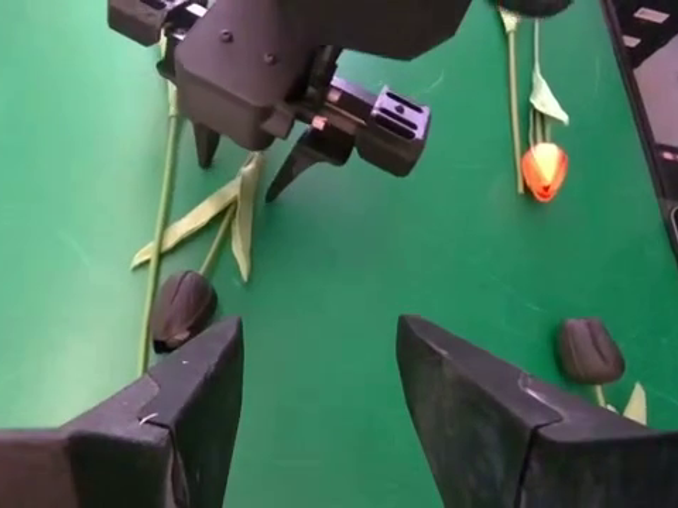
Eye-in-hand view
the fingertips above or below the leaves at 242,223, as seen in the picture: below
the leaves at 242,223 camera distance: 301 millimetres
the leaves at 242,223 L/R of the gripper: left
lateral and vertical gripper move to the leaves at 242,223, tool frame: 35 millimetres left / 26 millimetres down
